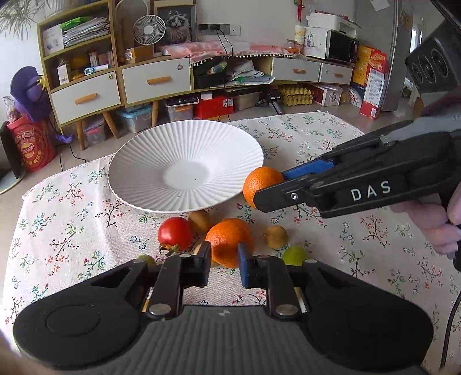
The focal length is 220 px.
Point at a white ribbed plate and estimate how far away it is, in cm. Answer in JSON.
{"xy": [189, 166], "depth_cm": 31.8}
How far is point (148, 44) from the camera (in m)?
0.880
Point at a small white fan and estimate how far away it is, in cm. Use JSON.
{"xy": [149, 28], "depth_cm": 83.3}
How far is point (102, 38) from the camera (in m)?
0.676
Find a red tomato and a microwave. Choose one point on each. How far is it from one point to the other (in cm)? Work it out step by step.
Red tomato: at (175, 231), depth ≈ 20.7 cm
Microwave: at (322, 43), depth ≈ 119.0 cm
Difference across the image ≈ 143.6 cm
Depth difference = 119.0 - 20.7 = 98.3 cm
Distance = √(difference across the image² + depth difference²) = √(143.6² + 98.3²) = 174.0 cm
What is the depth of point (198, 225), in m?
0.226
